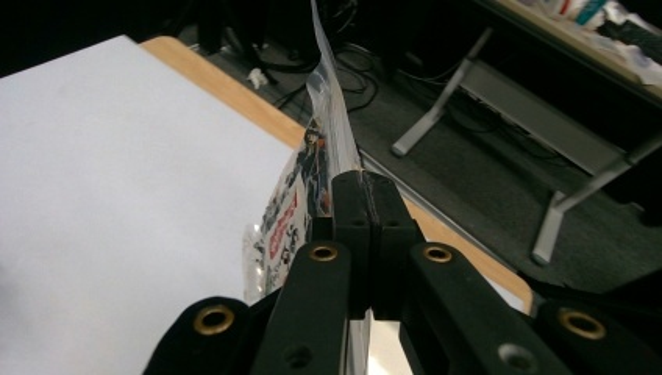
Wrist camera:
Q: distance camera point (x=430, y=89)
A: Around 1.897 m
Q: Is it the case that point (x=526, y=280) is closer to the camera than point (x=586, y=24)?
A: No
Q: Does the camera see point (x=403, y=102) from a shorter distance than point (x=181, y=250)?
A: No
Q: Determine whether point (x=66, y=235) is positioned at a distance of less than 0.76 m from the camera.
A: Yes
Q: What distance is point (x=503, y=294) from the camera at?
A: Around 0.489 m
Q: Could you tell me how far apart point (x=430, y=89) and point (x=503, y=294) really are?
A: Around 1.602 m
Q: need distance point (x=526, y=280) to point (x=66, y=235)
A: Around 1.429 m
